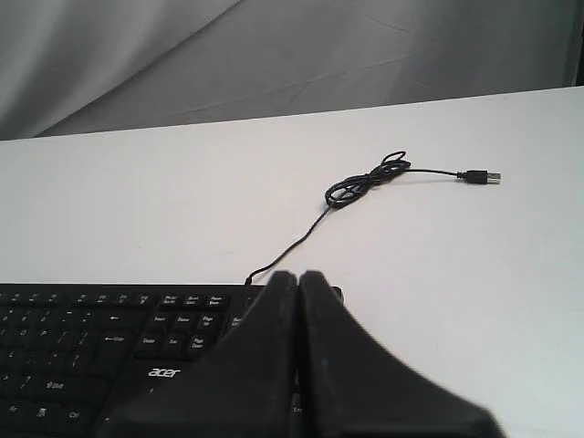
- Which is farther out, pixel x=225, y=292 or pixel x=516, y=369? Answer in a sentence.
- Pixel x=225, y=292 is the farther one.
- I'm wondering how far pixel x=247, y=378 is from the keyboard at x=109, y=347. In millimetres, please. Tell me briefly.
- 305 millimetres or so.
- So how far is pixel x=225, y=292 from pixel x=228, y=43? In millimetres, please. Tell me briefly.
- Best guess: 884 millimetres.
- I need to know which of pixel x=521, y=389 and the keyboard at x=109, y=347 is farther from the camera. Answer in a sentence.
- The keyboard at x=109, y=347 is further.
